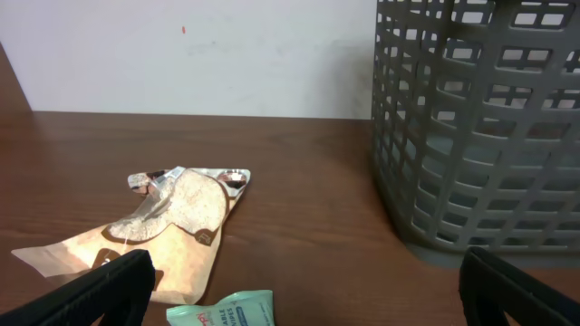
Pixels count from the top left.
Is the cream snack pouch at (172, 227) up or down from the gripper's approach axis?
down

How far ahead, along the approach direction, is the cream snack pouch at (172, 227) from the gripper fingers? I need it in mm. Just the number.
178

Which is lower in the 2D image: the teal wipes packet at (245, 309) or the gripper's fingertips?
the teal wipes packet at (245, 309)

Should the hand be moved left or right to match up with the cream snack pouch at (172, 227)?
left

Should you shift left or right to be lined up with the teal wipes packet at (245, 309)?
left

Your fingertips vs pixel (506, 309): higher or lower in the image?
higher

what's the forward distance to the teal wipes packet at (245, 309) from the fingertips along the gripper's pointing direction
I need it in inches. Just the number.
3.3

